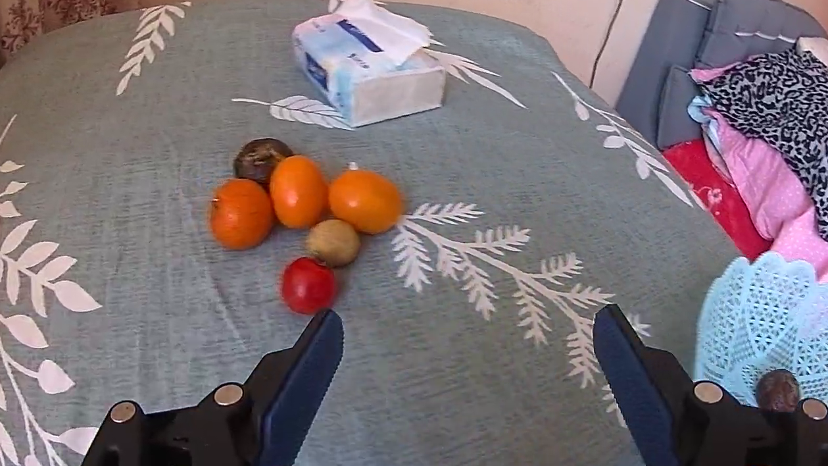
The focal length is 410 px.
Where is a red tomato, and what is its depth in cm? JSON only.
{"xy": [306, 285], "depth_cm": 17.9}
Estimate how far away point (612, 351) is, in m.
0.099
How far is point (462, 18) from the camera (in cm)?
50.0
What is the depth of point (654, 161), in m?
0.384
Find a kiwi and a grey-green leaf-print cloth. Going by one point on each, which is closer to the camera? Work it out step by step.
Kiwi: pixel (333, 241), depth ≈ 20.5 cm
Grey-green leaf-print cloth: pixel (143, 296), depth ≈ 16.2 cm
Depths: 16.2 < 20.5
Answer: grey-green leaf-print cloth
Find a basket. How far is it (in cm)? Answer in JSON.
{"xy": [782, 330], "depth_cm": 23.0}
